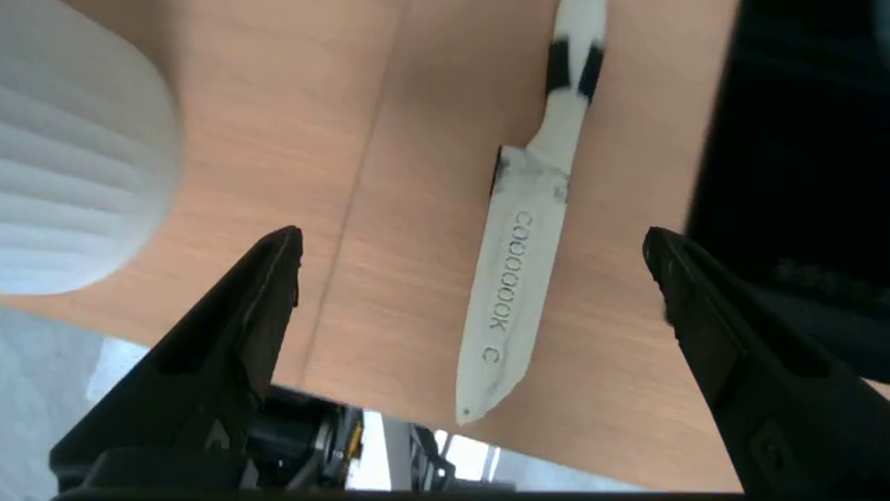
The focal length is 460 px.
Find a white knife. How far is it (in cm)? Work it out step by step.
Location: (530, 189)
Opposite edges: (491, 202), (562, 219)
Apparent size = √((562 − 491)² + (219 − 202)²) = 73 px
True size ≈ 4.5 cm
Distance = focal length × true size ÷ apparent size = 460 × 4.5 ÷ 73 = 28.4 cm
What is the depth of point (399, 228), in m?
0.290
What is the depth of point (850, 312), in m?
0.282
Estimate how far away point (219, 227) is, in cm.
29.1
